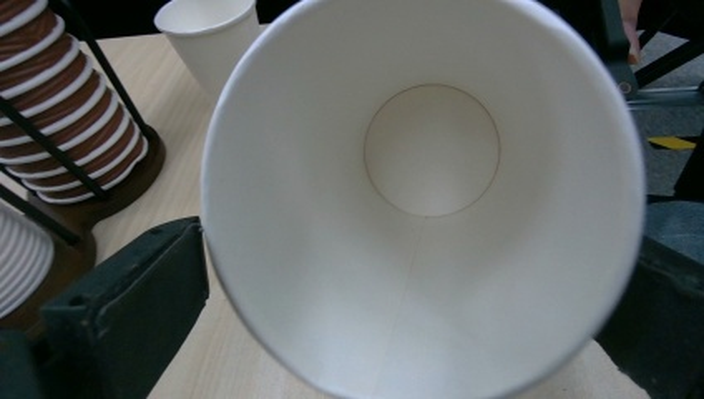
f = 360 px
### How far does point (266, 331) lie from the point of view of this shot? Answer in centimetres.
~8.5 centimeters

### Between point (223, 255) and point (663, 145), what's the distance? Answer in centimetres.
~132.6 centimeters

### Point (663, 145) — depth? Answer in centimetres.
~102.1 centimeters

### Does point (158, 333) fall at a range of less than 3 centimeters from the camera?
no

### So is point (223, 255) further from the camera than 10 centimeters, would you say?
no

